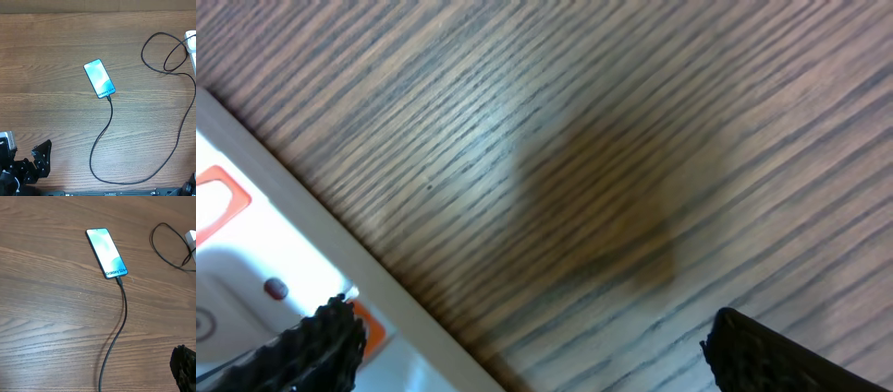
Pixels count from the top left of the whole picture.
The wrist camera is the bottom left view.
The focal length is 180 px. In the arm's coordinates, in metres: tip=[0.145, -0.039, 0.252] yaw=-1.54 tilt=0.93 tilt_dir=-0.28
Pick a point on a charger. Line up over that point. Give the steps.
Charger: at (125, 310)
Where the gripper would land: (22, 367)
Error right in the picture ≈ 0.233 m
Error up in the picture ≈ 0.139 m
Picture right, in the arm's axes = (cos(yaw), sin(yaw)) = (cos(-1.54), sin(-1.54)) = (0.031, -1.000)
Picture up, in the arm's axes = (-sin(yaw), cos(yaw)) = (1.000, 0.031)
Move = error right × picture right + error up × picture up = 0.233 × (0.031, -1.000) + 0.139 × (1.000, 0.031) = (0.146, -0.229) m
New position = tip + move = (0.145, -0.039) + (0.146, -0.229) = (0.291, -0.268) m
Length of the move = √(0.146² + (-0.229)²) = 0.272 m
Lined up already (within 0.02 m)? 0.272 ≥ 0.02, so no
